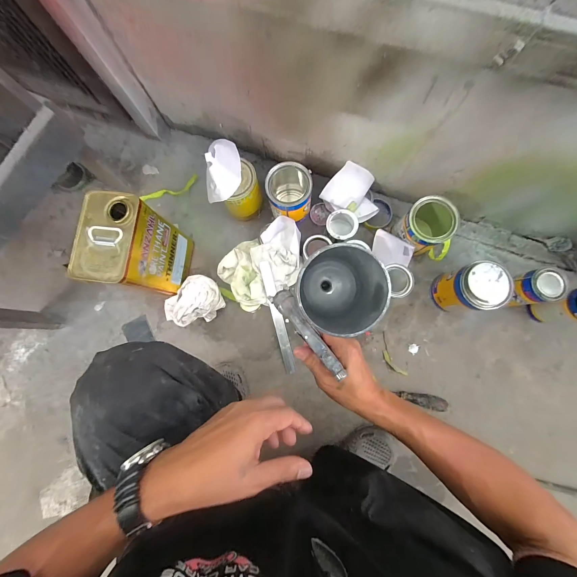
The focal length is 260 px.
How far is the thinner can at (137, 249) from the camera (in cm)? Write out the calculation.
Edge pixels: (75, 232), (193, 251)
Real size ~ 27.1 cm
Size in the image = sqrt((193 - 75)**2 + (251 - 232)**2) = 120 px
Depth = focal length * real size / size in the image = 260 * 27.1 / 120 = 58.7 cm
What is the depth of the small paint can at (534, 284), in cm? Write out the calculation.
Edge pixels: (514, 289), (567, 282)
Real size ~ 12.7 cm
Size in the image = sqrt((567 - 514)**2 + (289 - 282)**2) = 53 px
Depth = focal length * real size / size in the image = 260 * 12.7 / 53 = 62.3 cm
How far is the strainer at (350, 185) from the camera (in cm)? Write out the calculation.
Edge pixels: (361, 166), (333, 207)
Real size ~ 12.5 cm
Size in the image = sqrt((361 - 333)**2 + (207 - 166)**2) = 50 px
Depth = focal length * real size / size in the image = 260 * 12.5 / 50 = 65.0 cm
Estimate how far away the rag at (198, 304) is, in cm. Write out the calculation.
Edge pixels: (215, 282), (175, 324)
Real size ~ 15.4 cm
Size in the image = sqrt((215 - 175)**2 + (324 - 282)**2) = 58 px
Depth = focal length * real size / size in the image = 260 * 15.4 / 58 = 69.0 cm
